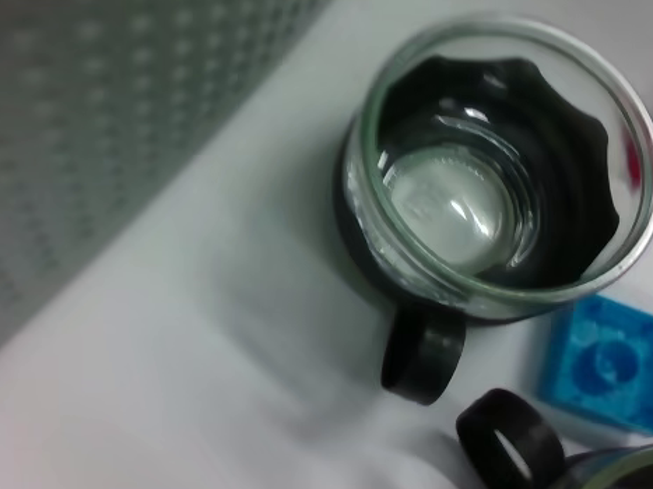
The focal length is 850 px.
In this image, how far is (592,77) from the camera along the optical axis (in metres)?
0.22

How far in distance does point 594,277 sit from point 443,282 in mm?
36

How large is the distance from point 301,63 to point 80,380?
116 mm

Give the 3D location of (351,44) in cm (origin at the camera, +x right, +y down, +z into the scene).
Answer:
(0.8, -6.3, 26.9)

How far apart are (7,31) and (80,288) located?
0.14 m

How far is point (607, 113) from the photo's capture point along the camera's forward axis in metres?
0.23

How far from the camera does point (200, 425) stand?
225mm

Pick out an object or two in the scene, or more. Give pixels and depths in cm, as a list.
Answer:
- blue block [614,363]: 24.0 cm

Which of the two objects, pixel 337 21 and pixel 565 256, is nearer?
pixel 565 256

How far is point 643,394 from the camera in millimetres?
239

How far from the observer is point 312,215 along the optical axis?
24.8 cm

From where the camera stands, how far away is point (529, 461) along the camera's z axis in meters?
0.20

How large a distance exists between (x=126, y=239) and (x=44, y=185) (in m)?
0.09

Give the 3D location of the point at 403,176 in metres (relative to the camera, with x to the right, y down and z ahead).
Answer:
(0.022, -0.020, 0.249)

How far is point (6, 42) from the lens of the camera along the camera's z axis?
10.1cm

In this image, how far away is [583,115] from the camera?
23.1cm

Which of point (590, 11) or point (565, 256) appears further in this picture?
point (590, 11)

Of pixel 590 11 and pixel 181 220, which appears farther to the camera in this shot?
pixel 590 11
